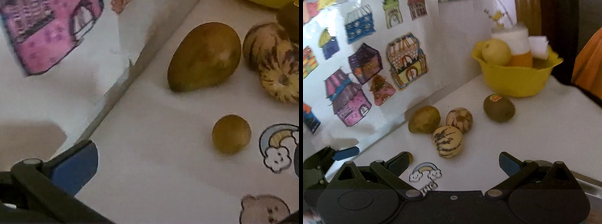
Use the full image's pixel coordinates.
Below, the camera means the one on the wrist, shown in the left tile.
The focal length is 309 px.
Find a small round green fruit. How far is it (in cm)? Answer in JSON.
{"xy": [231, 134], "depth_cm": 20.1}
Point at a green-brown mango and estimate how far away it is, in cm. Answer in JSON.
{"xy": [205, 57], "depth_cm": 24.7}
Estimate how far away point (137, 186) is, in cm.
18.0
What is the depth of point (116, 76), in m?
0.21
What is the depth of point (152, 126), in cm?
22.6
